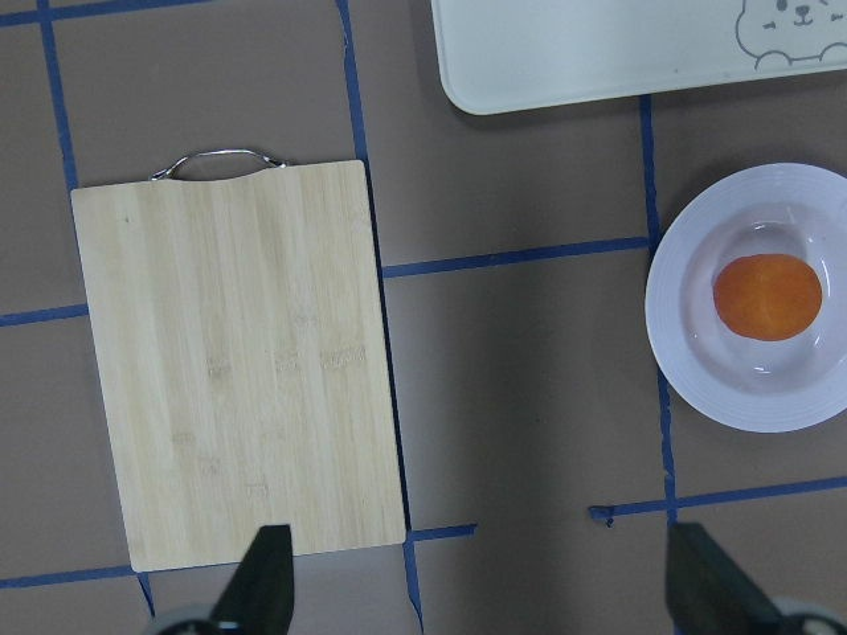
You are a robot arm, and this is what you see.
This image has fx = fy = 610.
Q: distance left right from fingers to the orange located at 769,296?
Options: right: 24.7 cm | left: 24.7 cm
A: right: 24.7 cm
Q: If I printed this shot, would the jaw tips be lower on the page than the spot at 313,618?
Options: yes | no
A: no
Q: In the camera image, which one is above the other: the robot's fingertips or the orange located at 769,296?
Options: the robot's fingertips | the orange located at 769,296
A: the orange located at 769,296
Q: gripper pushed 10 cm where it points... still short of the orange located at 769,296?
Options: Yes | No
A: Yes
